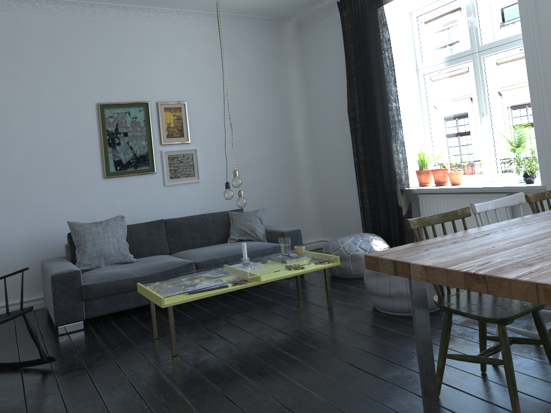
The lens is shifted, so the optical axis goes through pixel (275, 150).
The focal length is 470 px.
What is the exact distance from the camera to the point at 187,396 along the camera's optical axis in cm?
245

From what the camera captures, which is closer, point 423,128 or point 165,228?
point 165,228

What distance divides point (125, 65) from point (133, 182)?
1301 millimetres

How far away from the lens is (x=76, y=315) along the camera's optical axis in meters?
3.77

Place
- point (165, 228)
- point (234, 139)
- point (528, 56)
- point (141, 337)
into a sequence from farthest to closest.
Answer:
point (234, 139) > point (165, 228) > point (528, 56) > point (141, 337)

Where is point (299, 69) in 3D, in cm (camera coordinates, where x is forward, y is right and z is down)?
(649, 33, -111)

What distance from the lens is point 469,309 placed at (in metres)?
2.01

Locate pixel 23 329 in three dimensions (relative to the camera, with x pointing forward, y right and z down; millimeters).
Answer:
(4003, -2130, 1516)

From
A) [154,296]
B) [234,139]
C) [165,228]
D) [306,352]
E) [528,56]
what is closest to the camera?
[306,352]

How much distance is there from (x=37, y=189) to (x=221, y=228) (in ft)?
6.27

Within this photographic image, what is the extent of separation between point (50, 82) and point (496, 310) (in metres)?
4.57

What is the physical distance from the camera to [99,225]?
4.49m

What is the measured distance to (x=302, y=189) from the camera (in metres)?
6.34

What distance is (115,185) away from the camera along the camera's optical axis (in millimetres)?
5133

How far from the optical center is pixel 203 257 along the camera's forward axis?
4397 mm

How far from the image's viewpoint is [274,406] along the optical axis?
2.25 meters

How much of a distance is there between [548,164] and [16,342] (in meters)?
4.36

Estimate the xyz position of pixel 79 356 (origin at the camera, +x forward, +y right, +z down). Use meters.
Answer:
(3.22, -1.33, 1.40)

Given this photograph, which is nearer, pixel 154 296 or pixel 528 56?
pixel 154 296

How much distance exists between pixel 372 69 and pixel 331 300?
2.60 m

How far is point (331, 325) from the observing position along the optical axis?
3.29m

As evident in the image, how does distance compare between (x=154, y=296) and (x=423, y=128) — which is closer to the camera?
(x=154, y=296)

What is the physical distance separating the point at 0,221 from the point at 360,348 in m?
3.63
